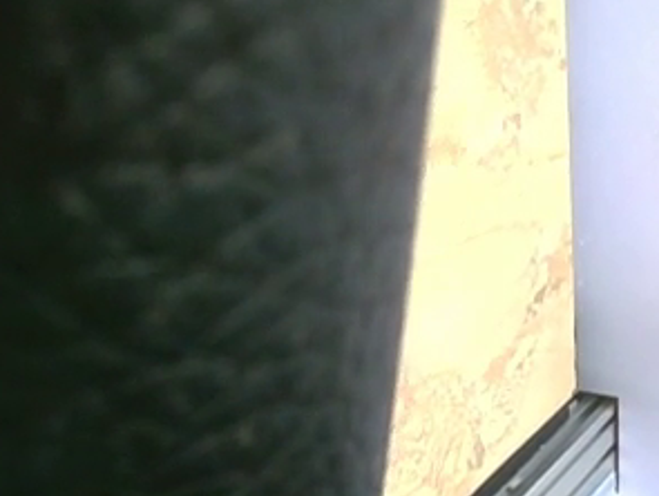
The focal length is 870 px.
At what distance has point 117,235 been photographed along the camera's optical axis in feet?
0.18

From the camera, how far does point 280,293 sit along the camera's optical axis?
62 millimetres

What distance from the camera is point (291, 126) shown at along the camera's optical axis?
2.28 inches

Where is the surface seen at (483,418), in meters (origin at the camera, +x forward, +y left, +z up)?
(0.605, -0.108, -0.120)

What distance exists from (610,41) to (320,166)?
65.5 centimetres

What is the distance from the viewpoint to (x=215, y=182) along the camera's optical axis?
56mm

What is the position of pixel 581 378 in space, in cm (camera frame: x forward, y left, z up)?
(77.3, -22.5, -11.7)

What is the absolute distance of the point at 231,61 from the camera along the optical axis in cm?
5.4

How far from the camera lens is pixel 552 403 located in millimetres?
690

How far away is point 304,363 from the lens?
0.217 ft

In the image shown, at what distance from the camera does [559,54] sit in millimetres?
629

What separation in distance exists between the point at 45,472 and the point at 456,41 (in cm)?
49.8

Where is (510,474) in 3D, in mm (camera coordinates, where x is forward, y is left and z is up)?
(649, -137, -172)

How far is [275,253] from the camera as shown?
2.39 inches
